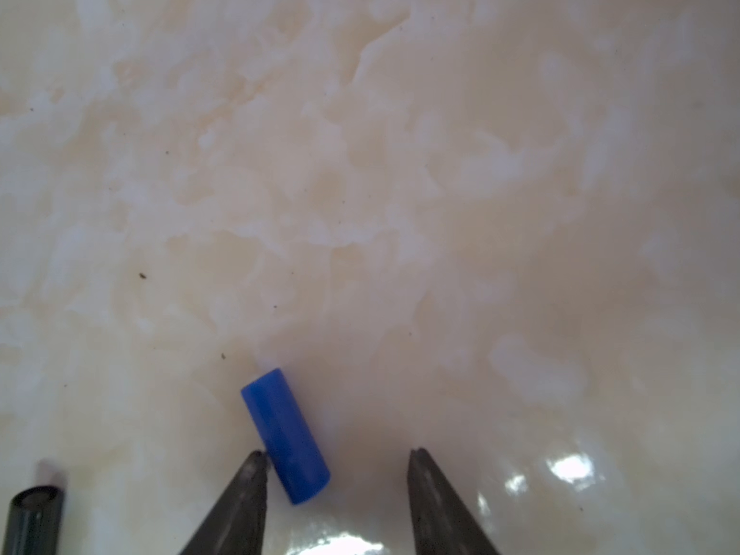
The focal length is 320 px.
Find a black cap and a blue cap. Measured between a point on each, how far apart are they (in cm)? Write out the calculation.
Black cap: at (34, 516), depth ≈ 10.6 cm
Blue cap: at (298, 462), depth ≈ 9.5 cm
Gap across the image ≈ 9.2 cm
Depth gap = 10.6 - 9.5 = 1.1 cm
Straight-line distance = sqrt(gap across the image^2 + depth gap^2) = sqrt(9.2^2 + 1.1^2) = 9.3 cm
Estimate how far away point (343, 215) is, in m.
0.102
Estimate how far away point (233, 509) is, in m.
0.071
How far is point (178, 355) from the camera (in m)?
0.110
